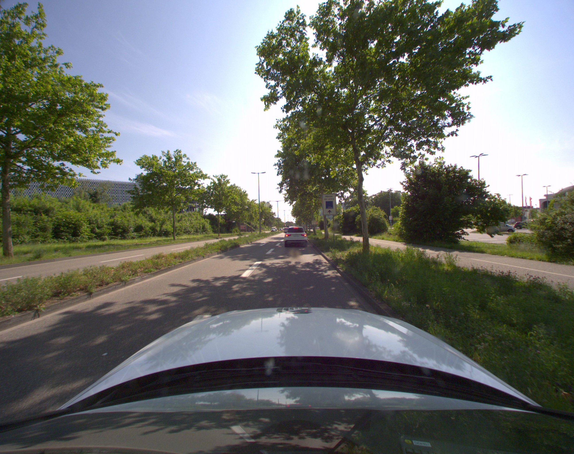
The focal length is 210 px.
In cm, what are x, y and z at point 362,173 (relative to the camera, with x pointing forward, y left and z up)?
(1086, -362, 262)

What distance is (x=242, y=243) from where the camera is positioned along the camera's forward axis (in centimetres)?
1893

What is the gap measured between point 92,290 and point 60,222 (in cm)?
2945

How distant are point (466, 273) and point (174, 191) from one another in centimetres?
2967

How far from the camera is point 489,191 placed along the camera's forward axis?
14554 millimetres

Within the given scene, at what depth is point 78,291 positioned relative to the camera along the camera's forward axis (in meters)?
4.76

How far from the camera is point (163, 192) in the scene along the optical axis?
75.9 ft

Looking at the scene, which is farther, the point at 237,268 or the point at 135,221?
the point at 135,221

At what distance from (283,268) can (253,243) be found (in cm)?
1395

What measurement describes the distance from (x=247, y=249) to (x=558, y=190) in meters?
16.3

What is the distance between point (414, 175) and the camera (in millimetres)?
17095

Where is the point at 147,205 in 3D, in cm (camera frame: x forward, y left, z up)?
(2455, 1641, 223)

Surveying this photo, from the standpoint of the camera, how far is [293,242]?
1619 cm

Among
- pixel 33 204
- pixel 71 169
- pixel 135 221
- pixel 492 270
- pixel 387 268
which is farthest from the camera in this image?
pixel 135 221

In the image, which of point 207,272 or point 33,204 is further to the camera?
point 33,204

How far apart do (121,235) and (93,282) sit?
33.4 metres

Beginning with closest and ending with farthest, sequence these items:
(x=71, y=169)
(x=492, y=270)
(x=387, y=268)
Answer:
(x=387, y=268) < (x=492, y=270) < (x=71, y=169)

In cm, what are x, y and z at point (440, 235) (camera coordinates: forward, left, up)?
(1688, -1175, -78)

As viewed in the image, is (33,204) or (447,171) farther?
(33,204)

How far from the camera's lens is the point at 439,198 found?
614 inches

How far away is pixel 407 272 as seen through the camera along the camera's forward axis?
5955 mm

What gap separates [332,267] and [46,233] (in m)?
30.0

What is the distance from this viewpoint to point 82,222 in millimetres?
25479
